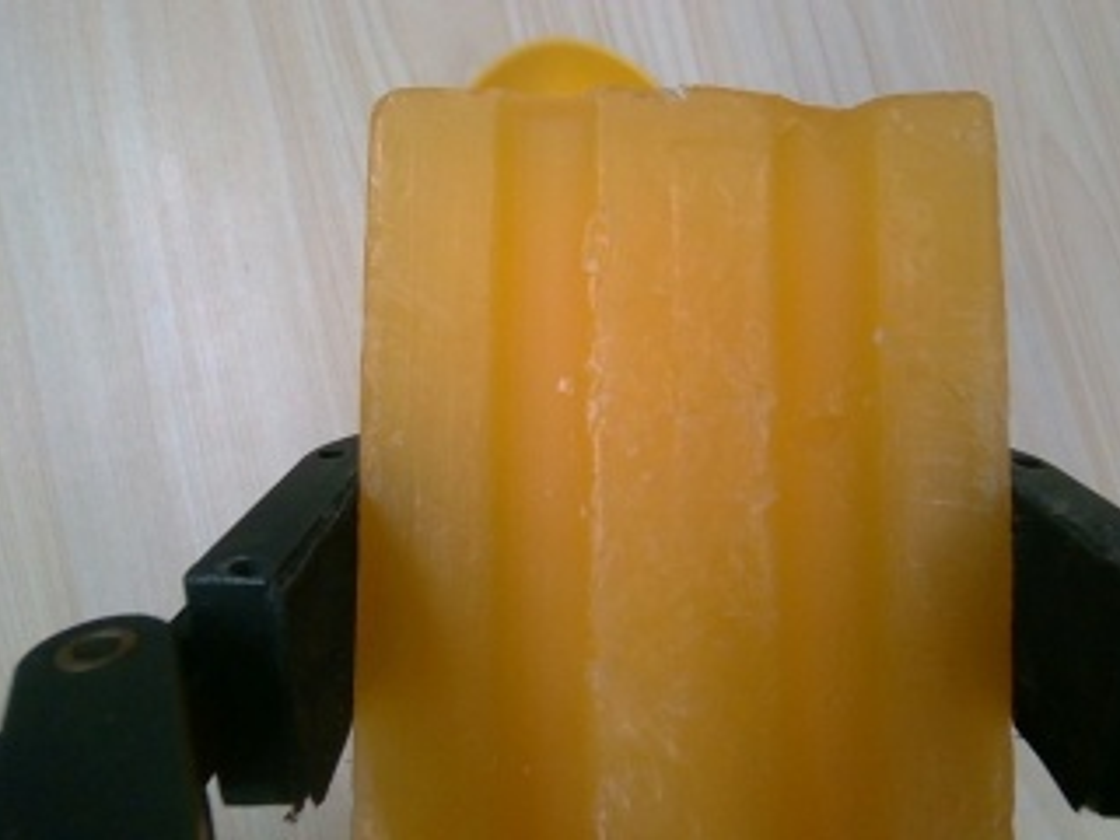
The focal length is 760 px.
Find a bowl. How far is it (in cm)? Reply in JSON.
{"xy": [558, 68], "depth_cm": 17.9}
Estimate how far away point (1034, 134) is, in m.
0.239
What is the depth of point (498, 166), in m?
0.080
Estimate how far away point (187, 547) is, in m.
0.212
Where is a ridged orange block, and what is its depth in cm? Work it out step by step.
Position in the image: (680, 474)
Edge pixels: (362, 463), (1009, 463)
Size in pixels = 1009 - 362 = 647 px
True size ≈ 6.6 cm
Depth = focal length · true size / size in pixels = 760 · 6.6 / 647 = 7.8 cm
